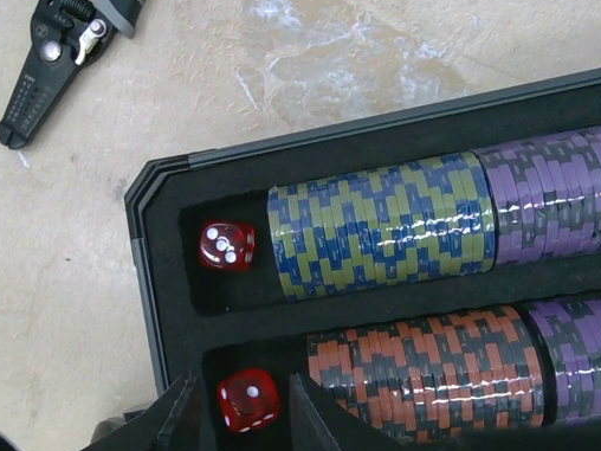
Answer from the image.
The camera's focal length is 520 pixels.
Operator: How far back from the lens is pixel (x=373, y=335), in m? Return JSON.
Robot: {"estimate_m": 0.165}
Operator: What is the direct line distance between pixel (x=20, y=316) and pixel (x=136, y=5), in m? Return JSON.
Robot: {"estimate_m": 0.158}
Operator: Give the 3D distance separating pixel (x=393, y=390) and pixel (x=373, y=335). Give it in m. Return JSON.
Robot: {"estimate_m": 0.019}
